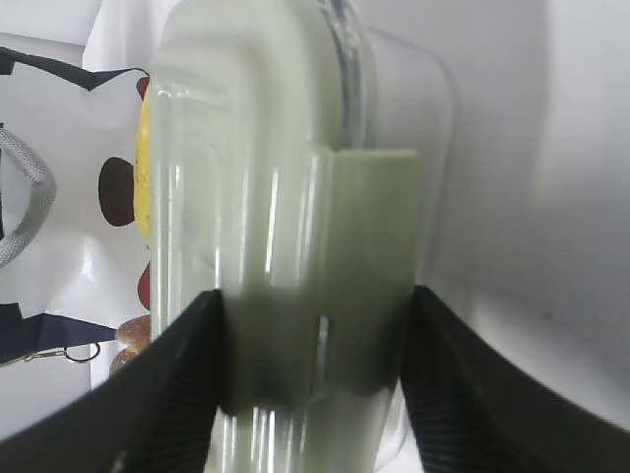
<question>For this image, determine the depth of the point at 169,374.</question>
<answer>8.0 cm</answer>
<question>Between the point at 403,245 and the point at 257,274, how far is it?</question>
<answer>3.1 cm</answer>
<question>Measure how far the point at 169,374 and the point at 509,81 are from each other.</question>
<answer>10.6 cm</answer>
